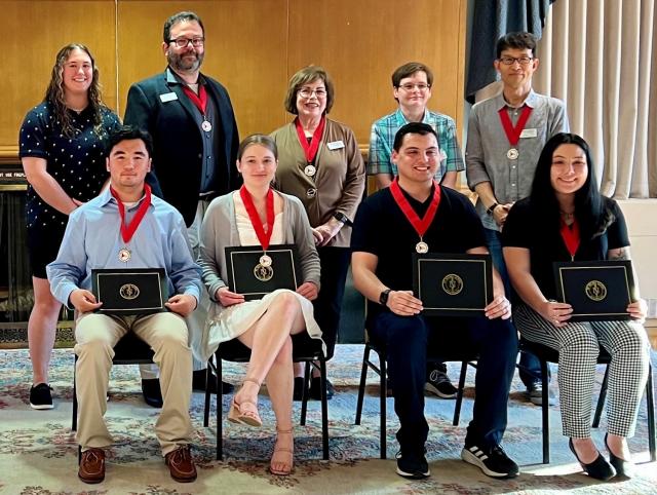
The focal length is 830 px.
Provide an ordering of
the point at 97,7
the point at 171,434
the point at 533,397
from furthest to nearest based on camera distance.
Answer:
the point at 97,7 > the point at 533,397 > the point at 171,434

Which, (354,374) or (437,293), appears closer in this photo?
(437,293)

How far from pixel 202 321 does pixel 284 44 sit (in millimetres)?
2105

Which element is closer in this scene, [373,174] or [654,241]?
[373,174]

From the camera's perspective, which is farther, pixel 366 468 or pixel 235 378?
pixel 235 378

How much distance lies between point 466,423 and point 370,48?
2390mm

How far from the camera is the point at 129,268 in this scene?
117 inches

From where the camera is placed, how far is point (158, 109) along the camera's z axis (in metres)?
3.58

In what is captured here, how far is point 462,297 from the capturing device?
2.93 metres

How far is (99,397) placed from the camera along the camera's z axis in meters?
2.78

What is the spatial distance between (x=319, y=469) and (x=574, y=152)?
4.92 ft

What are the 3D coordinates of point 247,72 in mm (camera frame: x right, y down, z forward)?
(-478, -1037, 4906)

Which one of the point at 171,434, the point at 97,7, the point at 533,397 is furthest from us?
the point at 97,7

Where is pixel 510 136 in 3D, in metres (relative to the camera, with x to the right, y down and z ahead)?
(0.83, -0.51, 3.75)

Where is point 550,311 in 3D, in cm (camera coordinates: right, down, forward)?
(80, 23, 298)

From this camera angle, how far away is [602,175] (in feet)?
17.9

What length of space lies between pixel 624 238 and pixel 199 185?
177 centimetres

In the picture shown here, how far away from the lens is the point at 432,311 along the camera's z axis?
2920mm

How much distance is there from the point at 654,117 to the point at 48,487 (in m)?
4.45

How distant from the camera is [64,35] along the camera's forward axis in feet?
15.8

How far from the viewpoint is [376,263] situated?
3.14 meters

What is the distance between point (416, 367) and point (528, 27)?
3.02 metres

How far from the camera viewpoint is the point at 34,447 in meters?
3.11
